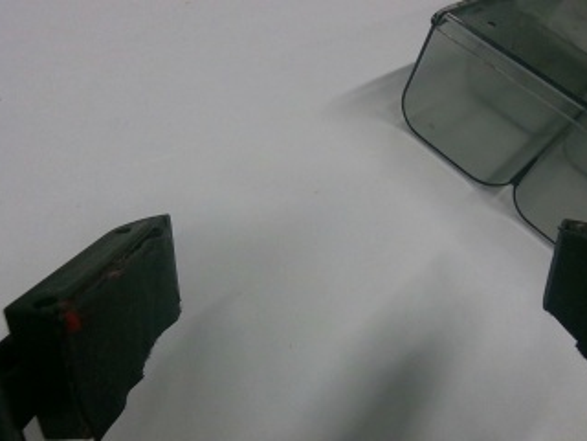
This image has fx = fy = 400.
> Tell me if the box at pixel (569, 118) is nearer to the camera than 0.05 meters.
no
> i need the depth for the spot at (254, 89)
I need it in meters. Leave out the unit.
0.175
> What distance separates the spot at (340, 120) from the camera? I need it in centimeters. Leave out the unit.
17.3
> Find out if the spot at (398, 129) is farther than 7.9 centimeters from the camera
yes
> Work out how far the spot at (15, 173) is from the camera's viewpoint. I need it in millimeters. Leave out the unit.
131
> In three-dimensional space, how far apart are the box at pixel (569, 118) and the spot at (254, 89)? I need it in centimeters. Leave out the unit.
12.2
